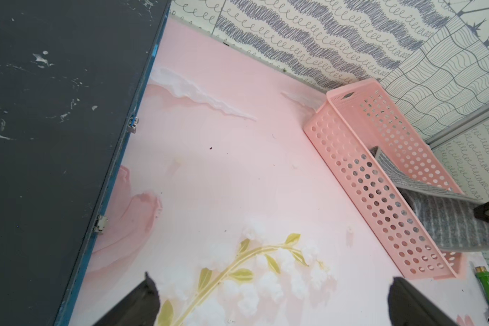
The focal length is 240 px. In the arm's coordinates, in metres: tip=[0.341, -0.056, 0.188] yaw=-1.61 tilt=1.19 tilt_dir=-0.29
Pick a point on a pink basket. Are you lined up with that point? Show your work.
Pink basket: pixel (347, 130)
Spot straight below the gripper: (172, 325)
Offset right in the image ~ 0.202 m
Offset up in the image ~ 0.255 m
Image right, in the arm's axes = (cos(yaw), sin(yaw)) = (cos(-1.61), sin(-1.61)) = (-0.039, -0.999)
Image up, in the arm's axes = (-sin(yaw), cos(yaw)) = (0.999, -0.039)
Move = offset right * image right + offset up * image up = 0.202 * (-0.039, -0.999) + 0.255 * (0.999, -0.039) = (0.247, -0.212) m
New position = tip + move = (0.341, -0.056) + (0.247, -0.212) = (0.588, -0.268) m
Length of the move = sqrt(0.247**2 + (-0.212)**2) = 0.326 m
Lined up (within 0.02 m)? 0.326 >= 0.02, so no
